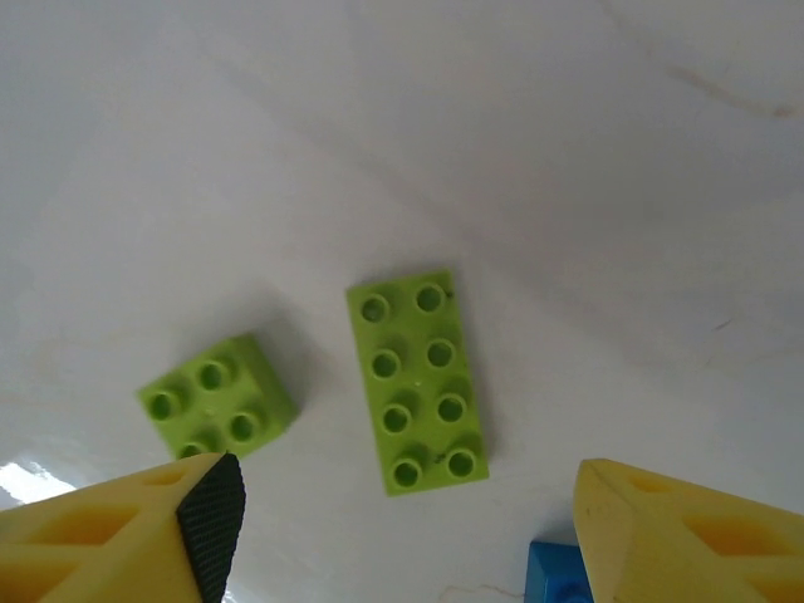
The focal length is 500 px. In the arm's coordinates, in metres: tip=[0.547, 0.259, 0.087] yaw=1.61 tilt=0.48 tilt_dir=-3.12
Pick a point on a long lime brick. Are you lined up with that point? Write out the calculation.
Long lime brick: pixel (417, 381)
Where the gripper would land: (403, 420)
Gap right in the picture ≈ 0.003 m
Gap up in the picture ≈ 0.011 m
Picture right, in the arm's axes = (cos(yaw), sin(yaw)) = (cos(1.61), sin(1.61)) = (-0.039, 0.999)
Picture up, in the arm's axes = (-sin(yaw), cos(yaw)) = (-0.999, -0.039)
Move = gap right × picture right + gap up × picture up = 0.003 × (-0.039, 0.999) + 0.011 × (-0.999, -0.039) = (-0.011, 0.003) m
New position = tip + move = (0.547, 0.259) + (-0.011, 0.003) = (0.536, 0.262) m
Distance to move = √((-0.011)² + 0.003²) = 0.011 m
Lined up (within 0.02 m)? 0.011 < 0.02, so yes
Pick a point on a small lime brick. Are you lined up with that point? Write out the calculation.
Small lime brick: pixel (216, 408)
Where the gripper would land: (403, 420)
Gap right in the picture ≈ -0.052 m
Gap up in the picture ≈ 0.004 m
Picture right, in the arm's axes = (cos(yaw), sin(yaw)) = (cos(1.61), sin(1.61)) = (-0.039, 0.999)
Picture up, in the arm's axes = (-sin(yaw), cos(yaw)) = (-0.999, -0.039)
Move = gap right × picture right + gap up × picture up = -0.052 × (-0.039, 0.999) + 0.004 × (-0.999, -0.039) = (-0.002, -0.052) m
New position = tip + move = (0.547, 0.259) + (-0.002, -0.052) = (0.545, 0.207) m
Distance to move = √((-0.002)² + (-0.052)²) = 0.052 m
Lined up (within 0.02 m)? 0.052 ≥ 0.02, so no
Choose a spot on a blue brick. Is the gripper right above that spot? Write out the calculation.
Blue brick: pixel (565, 575)
Where the gripper would land: (403, 420)
Gap right in the picture ≈ 0.046 m
Gap up in the picture ≈ -0.043 m
Picture right, in the arm's axes = (cos(yaw), sin(yaw)) = (cos(1.61), sin(1.61)) = (-0.039, 0.999)
Picture up, in the arm's axes = (-sin(yaw), cos(yaw)) = (-0.999, -0.039)
Move = gap right × picture right + gap up × picture up = 0.046 × (-0.039, 0.999) + (-0.043) × (-0.999, -0.039) = (0.041, 0.048) m
New position = tip + move = (0.547, 0.259) + (0.041, 0.048) = (0.588, 0.307) m
Distance to move = √(0.041² + 0.048²) = 0.063 m
Lined up (within 0.02 m)? 0.063 ≥ 0.02, so no
